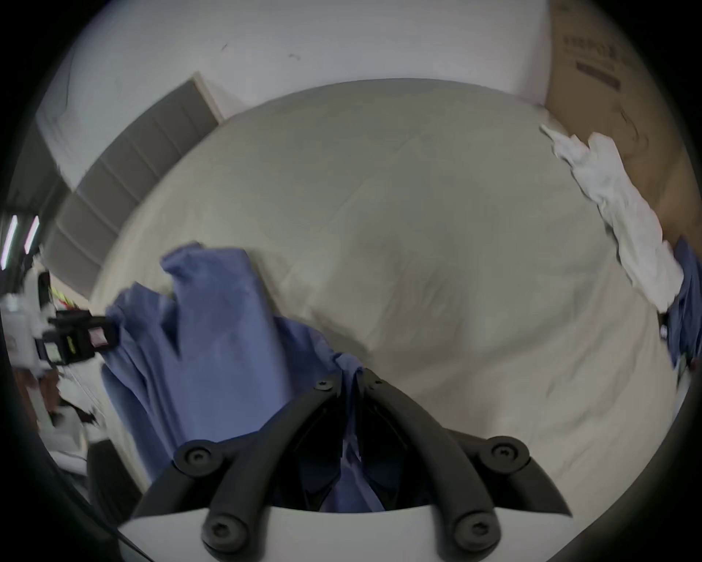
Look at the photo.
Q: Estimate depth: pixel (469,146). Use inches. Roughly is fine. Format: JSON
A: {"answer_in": 8}
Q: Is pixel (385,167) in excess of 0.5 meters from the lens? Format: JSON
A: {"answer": false}
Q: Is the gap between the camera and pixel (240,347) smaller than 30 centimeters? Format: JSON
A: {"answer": true}
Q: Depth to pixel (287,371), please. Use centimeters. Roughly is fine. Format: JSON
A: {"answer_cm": 12}
